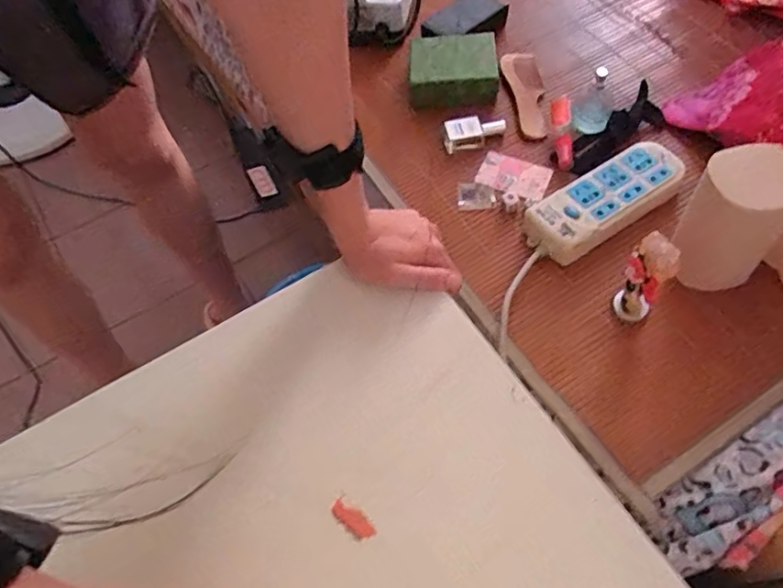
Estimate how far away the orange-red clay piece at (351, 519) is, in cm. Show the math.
Edge pixels: (335, 501), (371, 537)
Physical size ≈ 4.0 cm
Size in the image = √((371 − 335)² + (537 − 501)²) = 51 px
Focal length ≈ 590 px
Distance from the camera = focal length × physical size ÷ size in the image = 590 × 4.0 ÷ 51 = 46.3 cm
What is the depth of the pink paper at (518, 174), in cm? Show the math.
Edge pixels: (481, 163), (546, 189)
Physical size ≈ 8.9 cm
Size in the image = √((546 − 481)² + (189 − 163)²) = 70 px
Distance from the camera = focal length × physical size ÷ size in the image = 590 × 8.9 ÷ 70 = 75.0 cm
